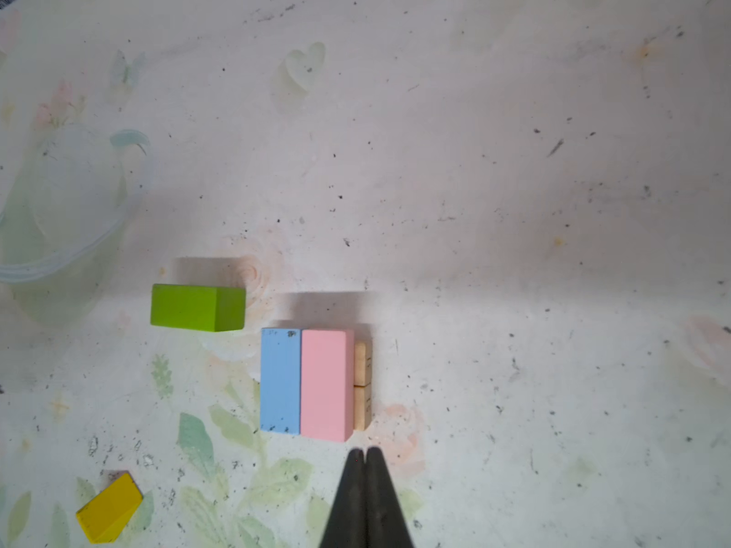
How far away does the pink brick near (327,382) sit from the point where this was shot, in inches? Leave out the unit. 7.0
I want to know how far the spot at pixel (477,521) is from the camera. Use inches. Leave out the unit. 6.8
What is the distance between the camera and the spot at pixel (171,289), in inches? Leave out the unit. 8.7
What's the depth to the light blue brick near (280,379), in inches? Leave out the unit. 7.4
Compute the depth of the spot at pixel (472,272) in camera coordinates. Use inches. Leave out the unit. 7.3
